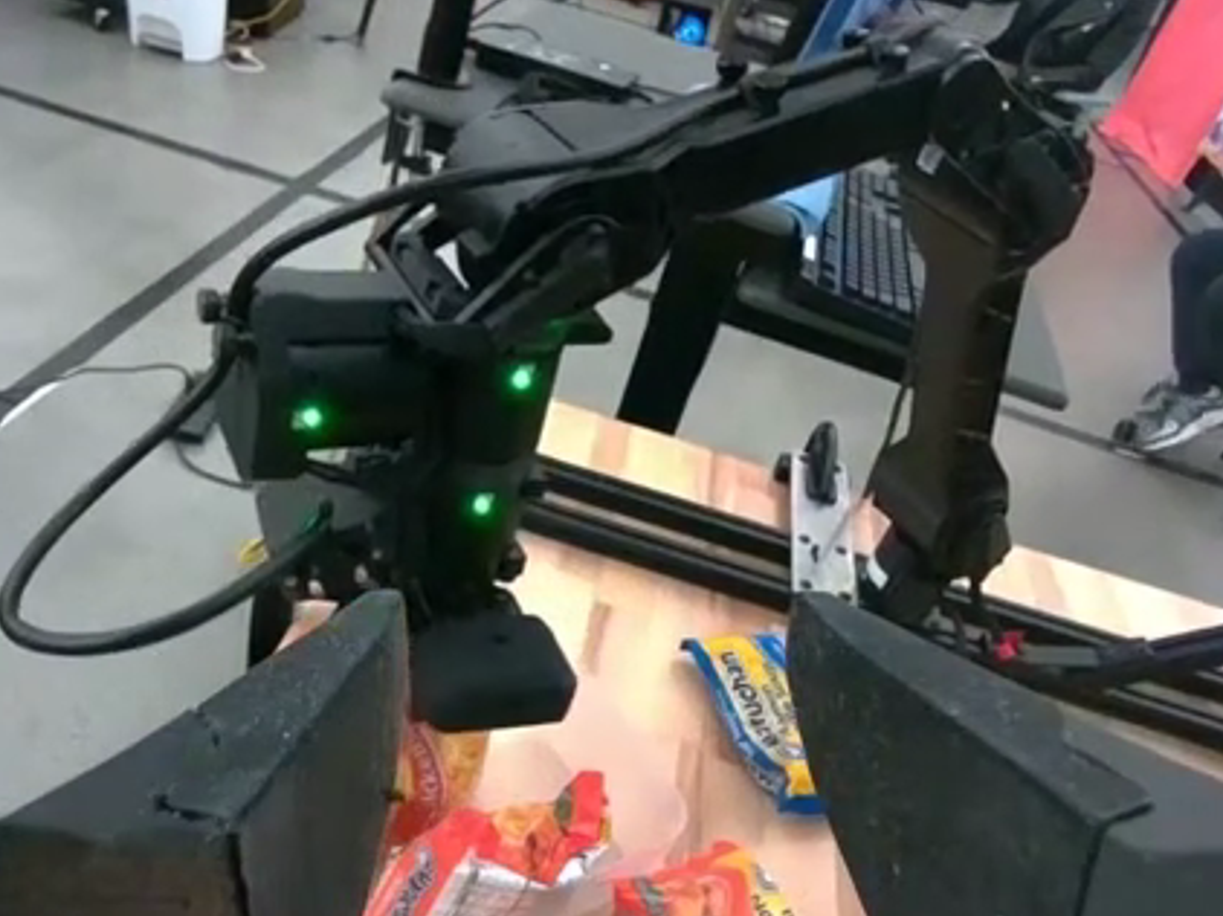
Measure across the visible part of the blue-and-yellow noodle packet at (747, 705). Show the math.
Physical span ≈ 10.5 cm
Opposite edges: (731, 637), (768, 792)
Span in pixels = sqrt((768 - 731)^2 + (792 - 637)^2) = 159 px
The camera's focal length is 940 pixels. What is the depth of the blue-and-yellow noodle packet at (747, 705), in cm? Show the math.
Distance from the camera = focal length * physical span / span in pixels = 940 * 10.5 / 159 = 62.1 cm
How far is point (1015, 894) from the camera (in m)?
0.066
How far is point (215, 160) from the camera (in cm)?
308.8
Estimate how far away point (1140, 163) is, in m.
5.153
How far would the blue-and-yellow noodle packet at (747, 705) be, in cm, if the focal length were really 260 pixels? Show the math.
Distance from the camera = focal length * physical span / span in pixels = 260 * 10.5 / 159 = 17.2 cm
